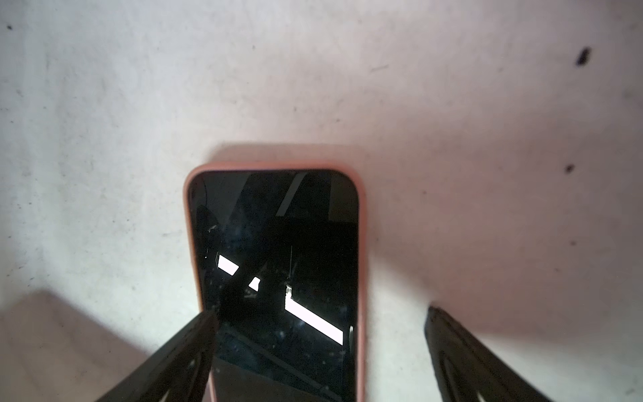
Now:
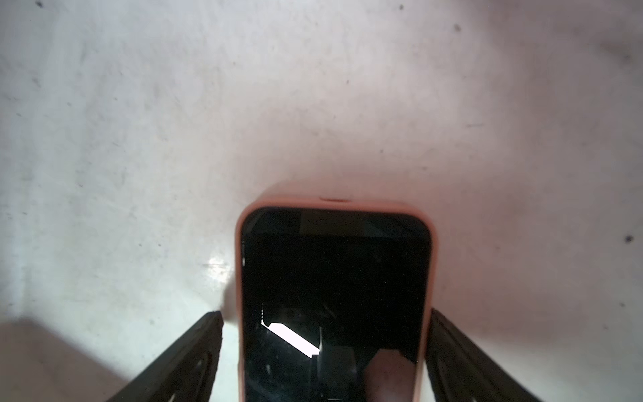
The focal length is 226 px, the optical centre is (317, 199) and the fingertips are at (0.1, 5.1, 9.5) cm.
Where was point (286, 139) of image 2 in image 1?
[211, 111]
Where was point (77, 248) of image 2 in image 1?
[70, 229]
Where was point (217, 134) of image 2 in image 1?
[155, 115]
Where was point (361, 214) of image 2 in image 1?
[287, 172]
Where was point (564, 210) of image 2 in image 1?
[489, 146]
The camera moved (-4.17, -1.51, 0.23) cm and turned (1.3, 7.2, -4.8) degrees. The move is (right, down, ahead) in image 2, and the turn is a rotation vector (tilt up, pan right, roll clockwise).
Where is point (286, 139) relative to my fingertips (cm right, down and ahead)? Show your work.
Match in image 1: (211, 111)
Lens distortion: small
Corrected for the turn = (211, 111) rotated by (-1.3, -7.2, 4.8) degrees = (184, 101)
Disparity in x = 184 - 286 = -102 px
Pixels from centre = 184 - 317 = -133 px
Depth = (focal length * move right - pixels from centre * move ahead) / disparity = (226 * (-4.17) - (-133) * 0.23) / (-102) = (-942.42 - (-30.59)) / (-102) = -911.83 / (-102) = 8.9 cm
Right of the camera: about -1.2 cm
Down from the camera: about -2.2 cm
From the fingertips = (right, down, depth) - fingertips = (-1.2, -2.2, 8.9) - (0.1, 5.1, 9.5) = (-1.3, -7.3, -0.6) cm
Is that point where the fingertips would close? no
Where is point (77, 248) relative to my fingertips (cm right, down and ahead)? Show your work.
Match in image 1: (70, 229)
Lens distortion: small
Corrected for the turn = (70, 229) rotated by (-1.3, -7.2, 4.8) degrees = (-6, 214)
Disparity in x = -6 - 77 = -83 px
Pixels from centre = -6 - 317 = -323 px
Depth = (focal length * move right - pixels from centre * move ahead) / disparity = (226 * (-4.17) - (-323) * 0.23) / (-83) = (-942.42 - (-74.29)) / (-83) = -868.13 / (-83) = 10.5 cm
Right of the camera = (x - centre x) * depth / focal length = (77 - 317) * 10.5 / 226 = -11.2 cm
Down from the camera = (y - centre y) * depth / focal length = (248 - 199) * 10.5 / 226 = 2.3 cm
From the fingertips = (right, down, depth) - fingertips = (-11.2, 2.3, 10.5) - (0.1, 5.1, 9.5) = (-11.3, -2.8, 1.0) cm
Is that point where the fingertips would close? no
